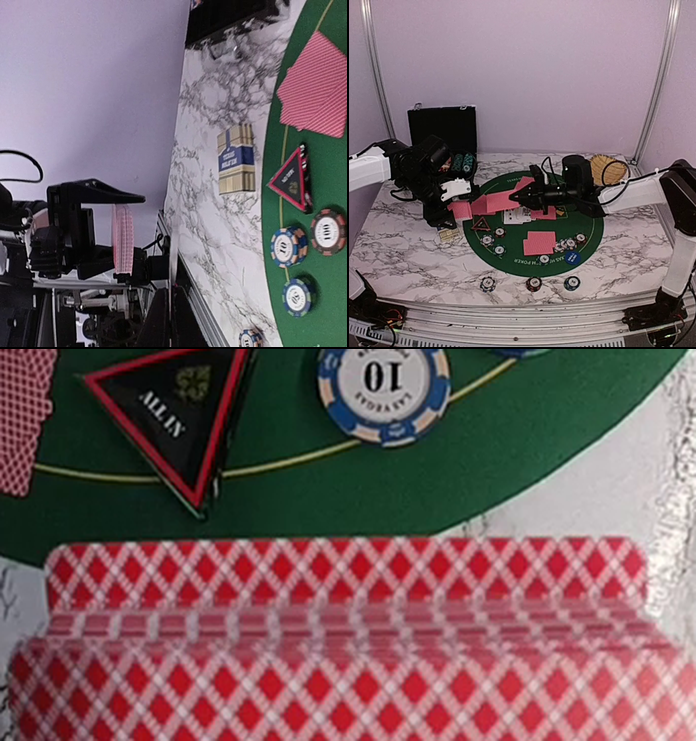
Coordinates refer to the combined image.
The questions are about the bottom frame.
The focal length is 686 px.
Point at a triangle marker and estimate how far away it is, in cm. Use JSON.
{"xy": [177, 401], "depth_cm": 21.5}
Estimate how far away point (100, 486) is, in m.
0.230
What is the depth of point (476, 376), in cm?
21.6
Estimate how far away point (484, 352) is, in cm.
21.5
